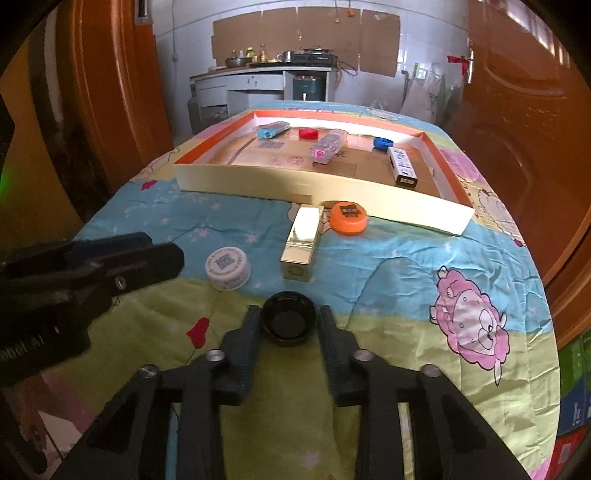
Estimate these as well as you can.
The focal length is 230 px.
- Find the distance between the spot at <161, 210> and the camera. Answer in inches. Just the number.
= 8.0
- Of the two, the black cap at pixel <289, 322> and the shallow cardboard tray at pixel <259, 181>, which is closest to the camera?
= black cap
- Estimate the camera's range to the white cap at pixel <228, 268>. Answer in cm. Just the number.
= 14.1
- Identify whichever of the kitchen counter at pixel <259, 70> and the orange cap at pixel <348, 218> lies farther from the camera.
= kitchen counter
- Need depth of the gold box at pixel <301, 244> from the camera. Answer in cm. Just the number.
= 14.7
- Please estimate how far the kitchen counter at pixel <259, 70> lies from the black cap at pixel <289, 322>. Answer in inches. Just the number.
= 71.9
